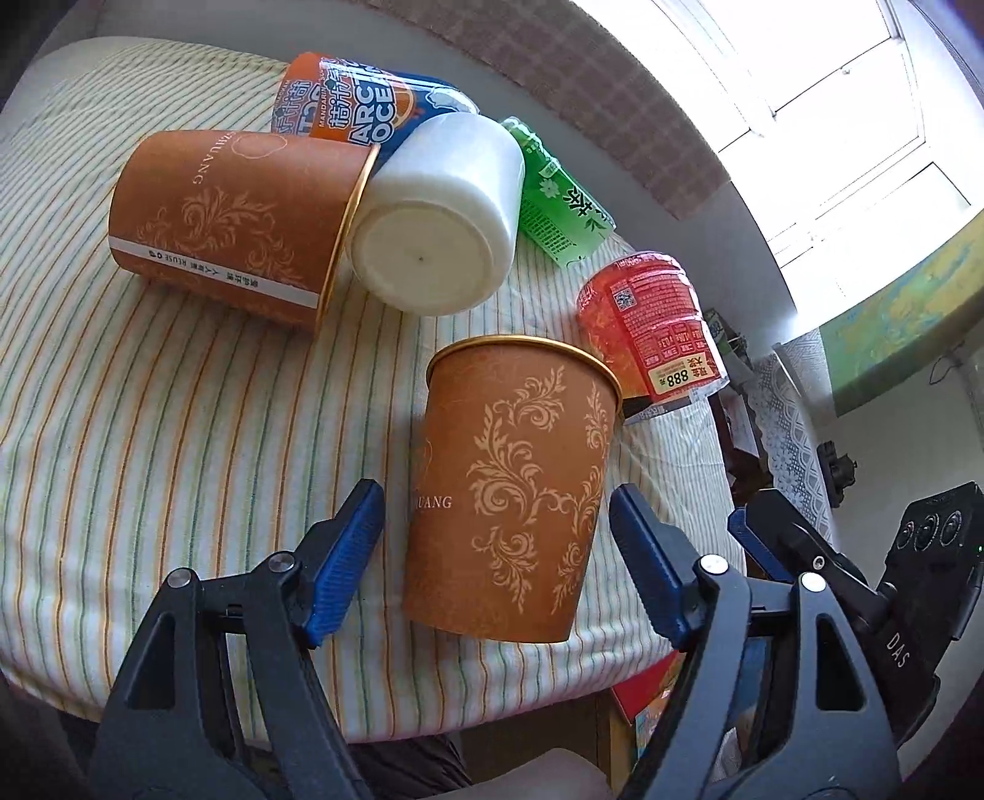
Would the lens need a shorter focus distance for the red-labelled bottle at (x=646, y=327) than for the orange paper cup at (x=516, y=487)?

no

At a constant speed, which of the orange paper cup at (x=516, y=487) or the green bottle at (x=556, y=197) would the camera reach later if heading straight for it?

the green bottle

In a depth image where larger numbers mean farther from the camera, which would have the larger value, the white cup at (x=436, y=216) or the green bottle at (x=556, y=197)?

the green bottle

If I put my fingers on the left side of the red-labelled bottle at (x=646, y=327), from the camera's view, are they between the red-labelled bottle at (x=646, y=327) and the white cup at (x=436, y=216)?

yes

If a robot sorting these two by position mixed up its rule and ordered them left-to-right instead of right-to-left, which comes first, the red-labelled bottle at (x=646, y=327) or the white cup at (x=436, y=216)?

the white cup

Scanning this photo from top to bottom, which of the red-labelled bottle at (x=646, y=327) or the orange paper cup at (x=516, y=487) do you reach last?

the orange paper cup

